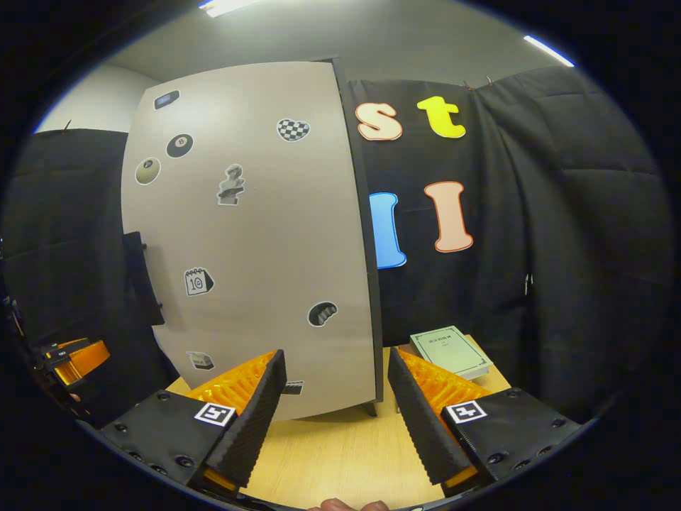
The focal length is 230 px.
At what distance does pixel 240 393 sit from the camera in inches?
3.14

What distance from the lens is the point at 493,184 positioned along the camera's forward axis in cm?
52.8

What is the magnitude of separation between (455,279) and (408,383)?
58.1 centimetres

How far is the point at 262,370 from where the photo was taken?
108 mm

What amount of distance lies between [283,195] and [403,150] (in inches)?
18.25

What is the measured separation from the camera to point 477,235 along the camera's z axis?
570mm

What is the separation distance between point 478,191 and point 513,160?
0.178 metres

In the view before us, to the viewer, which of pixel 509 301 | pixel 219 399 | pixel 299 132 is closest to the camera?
pixel 219 399

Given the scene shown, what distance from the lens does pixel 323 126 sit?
25.8 centimetres

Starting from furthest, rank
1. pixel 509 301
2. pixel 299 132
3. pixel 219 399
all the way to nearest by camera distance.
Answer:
pixel 509 301, pixel 299 132, pixel 219 399

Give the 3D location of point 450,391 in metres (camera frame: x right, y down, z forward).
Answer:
(0.052, 0.071, 0.078)

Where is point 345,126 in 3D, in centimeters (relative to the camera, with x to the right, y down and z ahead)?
(0.9, -20.2, 26.7)

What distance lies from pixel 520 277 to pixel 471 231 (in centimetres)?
22.5

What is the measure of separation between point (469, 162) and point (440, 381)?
2.238ft

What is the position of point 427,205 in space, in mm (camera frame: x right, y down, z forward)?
(239, -156, 577)

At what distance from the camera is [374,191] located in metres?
0.579

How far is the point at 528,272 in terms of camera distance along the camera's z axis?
50.0 centimetres

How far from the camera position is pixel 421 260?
597mm

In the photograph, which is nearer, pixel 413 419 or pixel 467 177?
pixel 413 419

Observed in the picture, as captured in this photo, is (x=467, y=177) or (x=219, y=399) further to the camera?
(x=467, y=177)

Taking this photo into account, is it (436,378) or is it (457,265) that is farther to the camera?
(457,265)

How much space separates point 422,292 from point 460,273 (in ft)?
0.428

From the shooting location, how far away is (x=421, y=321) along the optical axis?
60.9 centimetres
